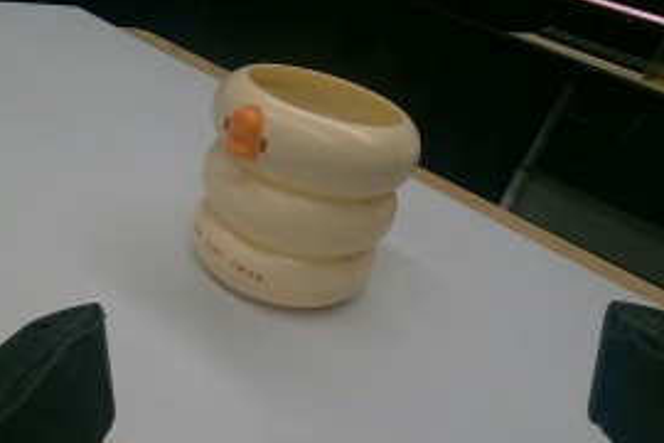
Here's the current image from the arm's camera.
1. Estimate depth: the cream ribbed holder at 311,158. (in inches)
8.9
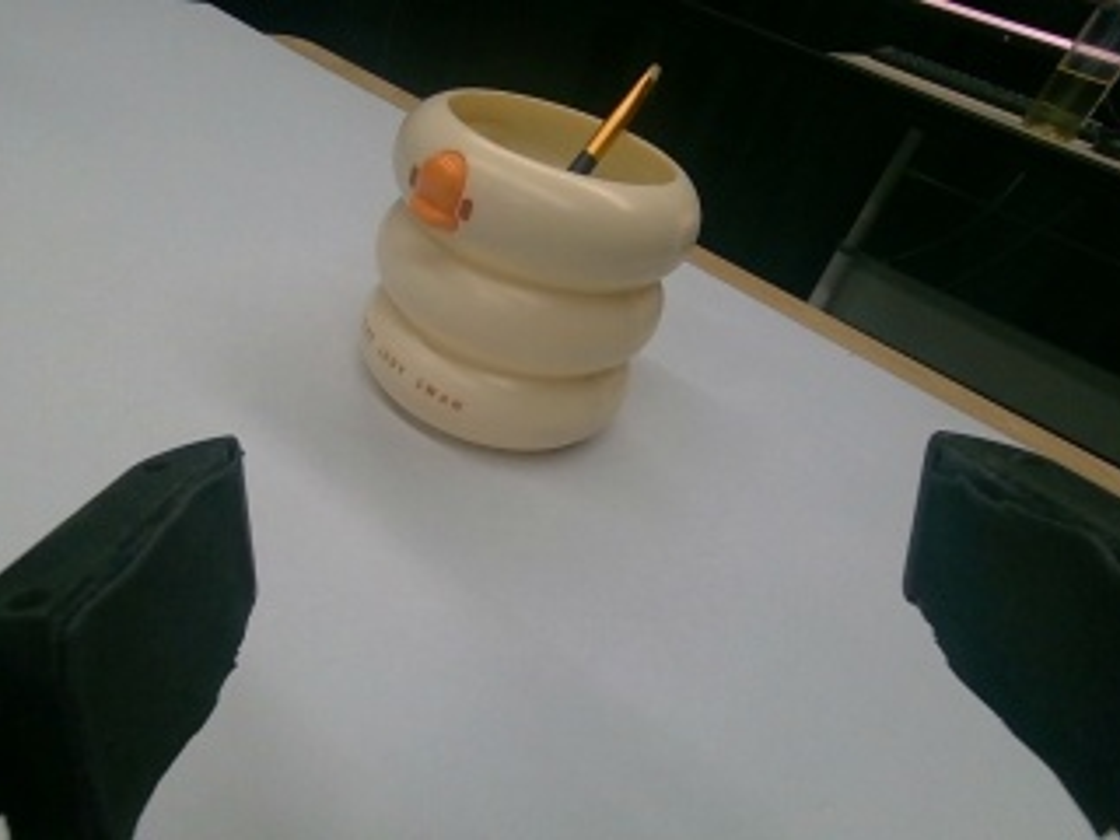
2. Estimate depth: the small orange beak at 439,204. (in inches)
8.6
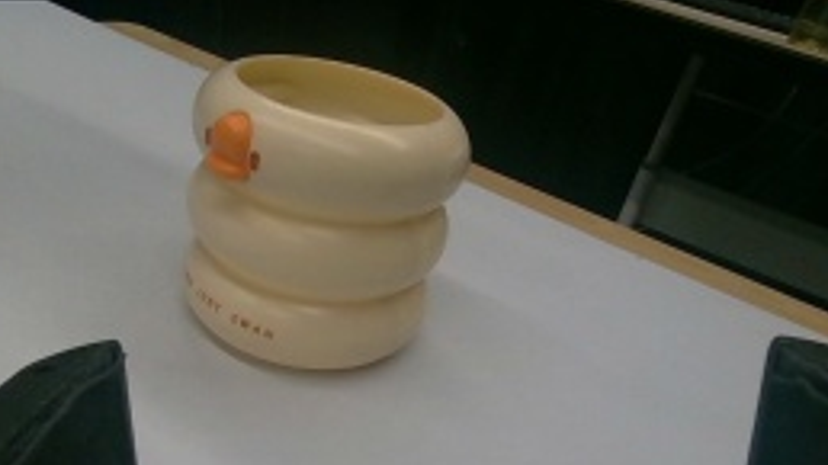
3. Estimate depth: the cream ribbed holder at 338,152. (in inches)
8.7
